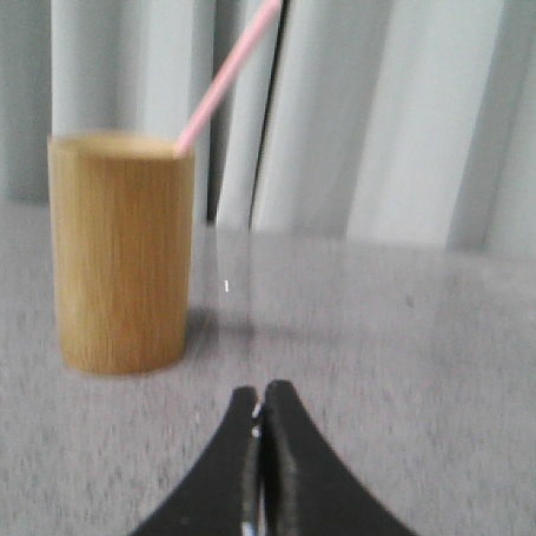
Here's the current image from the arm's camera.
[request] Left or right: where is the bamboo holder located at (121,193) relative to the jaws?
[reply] Left
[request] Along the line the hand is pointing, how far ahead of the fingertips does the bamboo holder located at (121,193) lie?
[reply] ~20.1 cm
